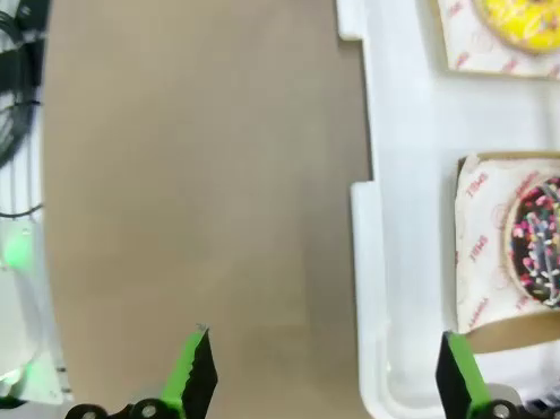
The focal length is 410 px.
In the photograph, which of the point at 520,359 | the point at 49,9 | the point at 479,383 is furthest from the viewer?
the point at 49,9

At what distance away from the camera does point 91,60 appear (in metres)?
0.293

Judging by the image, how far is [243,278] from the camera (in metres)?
0.287

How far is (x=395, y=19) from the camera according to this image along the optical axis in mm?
268

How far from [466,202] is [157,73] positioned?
0.795 ft

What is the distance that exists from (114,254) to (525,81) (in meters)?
0.340

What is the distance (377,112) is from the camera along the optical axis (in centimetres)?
26.7

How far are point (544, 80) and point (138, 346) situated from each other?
0.377m

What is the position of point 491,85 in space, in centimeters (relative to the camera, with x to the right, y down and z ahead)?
(15.5, -9.4, 26.6)

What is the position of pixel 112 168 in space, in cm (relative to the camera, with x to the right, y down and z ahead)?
(-12.6, -3.1, 29.2)

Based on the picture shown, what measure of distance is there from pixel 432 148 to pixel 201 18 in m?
0.195

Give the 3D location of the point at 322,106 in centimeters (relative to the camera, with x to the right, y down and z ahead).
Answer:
(3.0, -7.2, 28.1)

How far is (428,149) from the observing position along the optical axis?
267 mm

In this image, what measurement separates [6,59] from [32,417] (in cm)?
138.8

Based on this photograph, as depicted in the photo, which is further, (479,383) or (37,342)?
(37,342)

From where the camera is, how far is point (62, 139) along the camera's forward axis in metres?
0.295

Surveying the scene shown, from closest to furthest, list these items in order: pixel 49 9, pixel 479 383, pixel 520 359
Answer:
pixel 479 383 < pixel 520 359 < pixel 49 9

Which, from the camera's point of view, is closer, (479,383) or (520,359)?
(479,383)

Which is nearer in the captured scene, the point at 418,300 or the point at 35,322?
the point at 418,300

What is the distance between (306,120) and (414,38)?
0.329 ft

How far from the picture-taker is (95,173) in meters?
0.293

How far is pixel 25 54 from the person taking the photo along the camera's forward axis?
0.424 m

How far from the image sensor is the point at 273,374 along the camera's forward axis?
28.7cm
